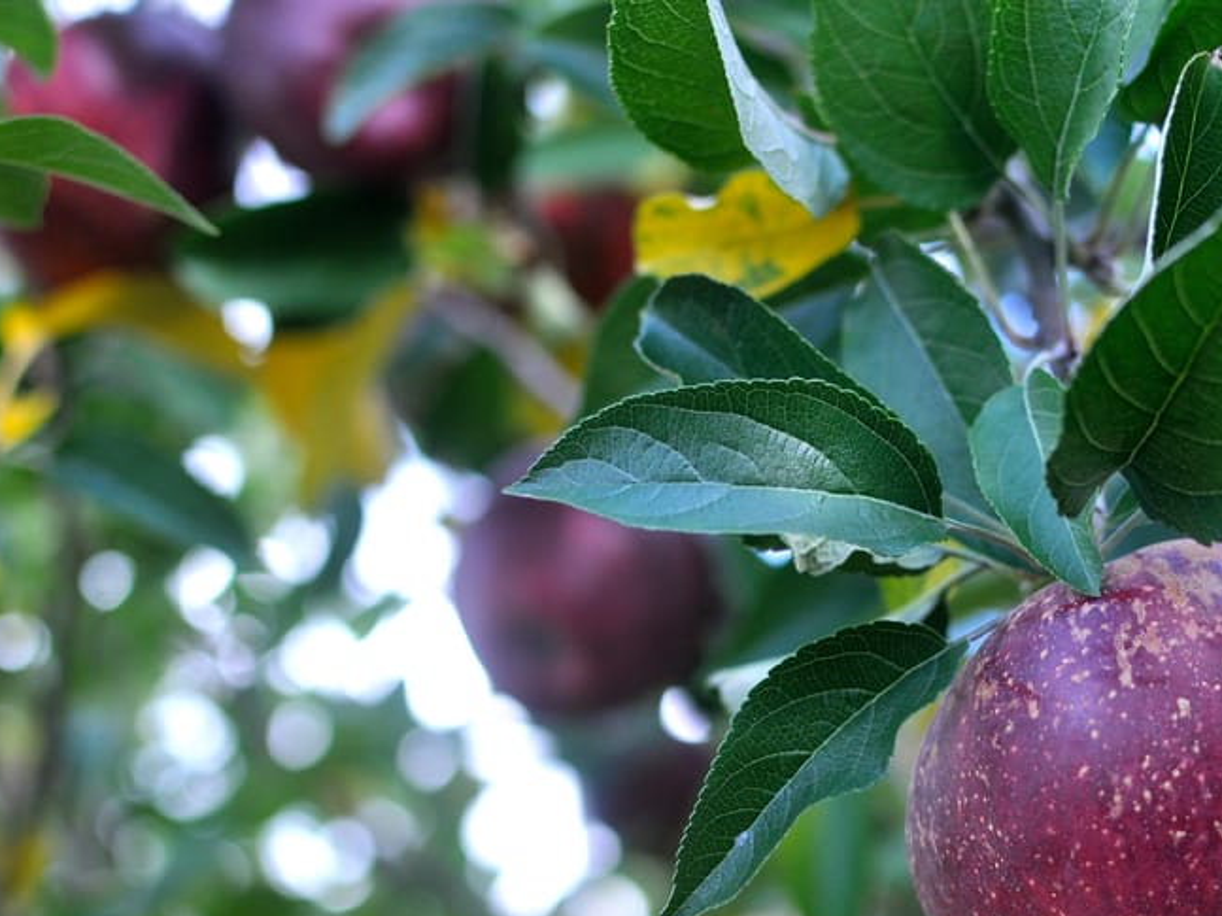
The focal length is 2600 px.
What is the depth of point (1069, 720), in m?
0.390
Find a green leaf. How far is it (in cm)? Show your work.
Pixel: (748, 467)
Endpoints: (544, 452), (937, 478)
Apparent size = √((937 − 544)² + (478 − 452)²) = 394 px
Actual size ≈ 5.9 cm
Depth = focal length × actual size ÷ apparent size = 2600 × 5.9 ÷ 394 = 38.9 cm
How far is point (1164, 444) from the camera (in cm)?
37.9
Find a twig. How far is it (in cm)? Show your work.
Pixel: (510, 348)
Endpoints: (437, 291), (578, 407)
Apparent size = √((578 − 437)² + (407 − 291)²) = 183 px
Actual size ≈ 5.1 cm
Depth = focal length × actual size ÷ apparent size = 2600 × 5.1 ÷ 183 = 72.5 cm
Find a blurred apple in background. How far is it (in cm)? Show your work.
Pixel: (135, 114)
Endpoints: (74, 278), (170, 10)
Apparent size = √((170 − 74)² + (278 − 10)²) = 285 px
Actual size ≈ 7.0 cm
Depth = focal length × actual size ÷ apparent size = 2600 × 7.0 ÷ 285 = 63.9 cm
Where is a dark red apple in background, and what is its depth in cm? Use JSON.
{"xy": [1156, 790], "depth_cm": 38.6}
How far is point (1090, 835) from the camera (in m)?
0.387
